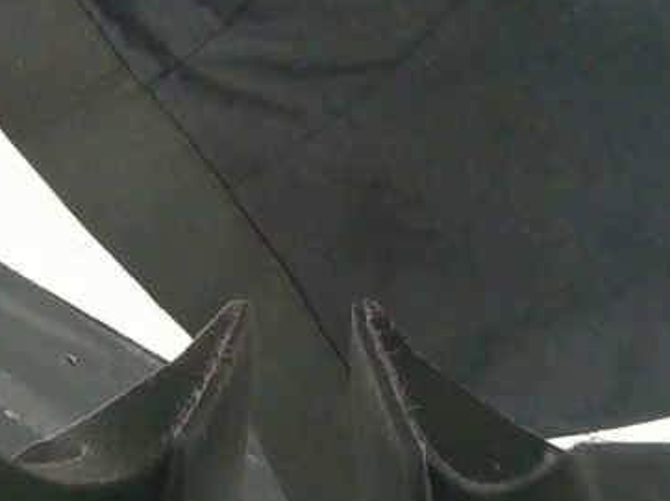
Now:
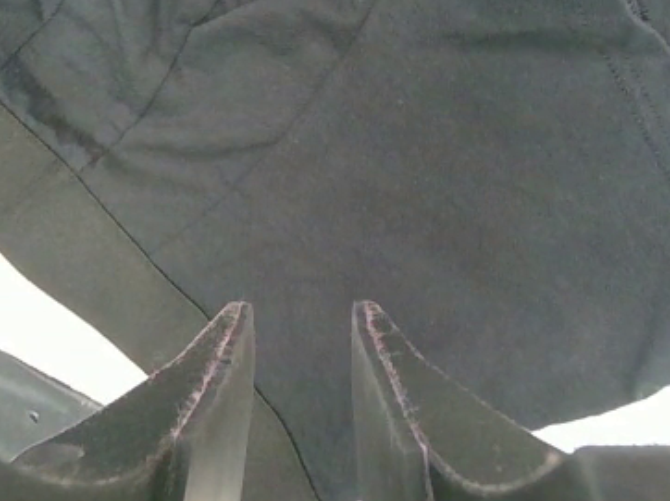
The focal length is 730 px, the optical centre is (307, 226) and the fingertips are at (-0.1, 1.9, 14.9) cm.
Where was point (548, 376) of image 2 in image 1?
out of view
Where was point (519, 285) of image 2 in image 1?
out of view
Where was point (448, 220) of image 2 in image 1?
[601, 169]
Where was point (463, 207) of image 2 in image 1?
[622, 154]
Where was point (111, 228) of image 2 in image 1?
[184, 153]
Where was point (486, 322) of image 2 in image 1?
[629, 291]
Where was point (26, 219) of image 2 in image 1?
[77, 133]
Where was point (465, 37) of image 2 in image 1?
out of view
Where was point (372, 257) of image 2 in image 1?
[500, 208]
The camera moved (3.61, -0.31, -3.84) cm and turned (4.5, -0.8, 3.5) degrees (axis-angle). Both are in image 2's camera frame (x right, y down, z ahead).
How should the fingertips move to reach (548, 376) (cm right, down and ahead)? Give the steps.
Match in image 1: out of view, so can't triangulate
Depth by eye ≈ 23.6 cm
Right of the camera = (x - centre x) * depth / focal length = (548 - 307) * 23.6 / 730 = 7.8 cm
Down from the camera = (y - centre y) * depth / focal length = (376 - 226) * 23.6 / 730 = 4.8 cm
From the fingertips = (right, down, depth) - fingertips = (7.8, 4.8, 23.6) - (-0.1, 1.9, 14.9) = (7.9, 2.9, 8.7) cm
Between the fingers? no
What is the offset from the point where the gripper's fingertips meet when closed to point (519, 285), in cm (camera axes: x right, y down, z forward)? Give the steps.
Match in image 1: out of view, so can't triangulate
Depth by eye ≈ 23.1 cm
Right of the camera = (x - centre x) * depth / focal length = (519 - 307) * 23.1 / 730 = 6.7 cm
Down from the camera = (y - centre y) * depth / focal length = (285 - 226) * 23.1 / 730 = 1.9 cm
From the fingertips = (right, down, depth) - fingertips = (6.7, 1.9, 23.1) - (-0.1, 1.9, 14.9) = (6.8, 0.0, 8.2) cm
Between the fingers? no
